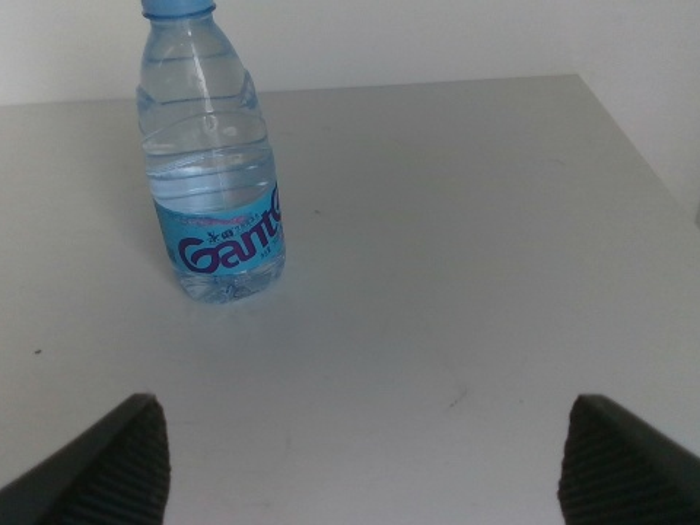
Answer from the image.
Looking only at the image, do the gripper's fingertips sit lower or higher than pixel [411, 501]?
The gripper's fingertips are higher in the image.
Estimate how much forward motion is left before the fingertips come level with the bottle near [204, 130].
21.6 cm forward.
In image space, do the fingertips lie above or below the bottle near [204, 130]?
The fingertips appear below the bottle near [204, 130] in the image.
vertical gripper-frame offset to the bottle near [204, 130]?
2.4 cm up.
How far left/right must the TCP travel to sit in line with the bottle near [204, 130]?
Something like 6.7 cm to the left.
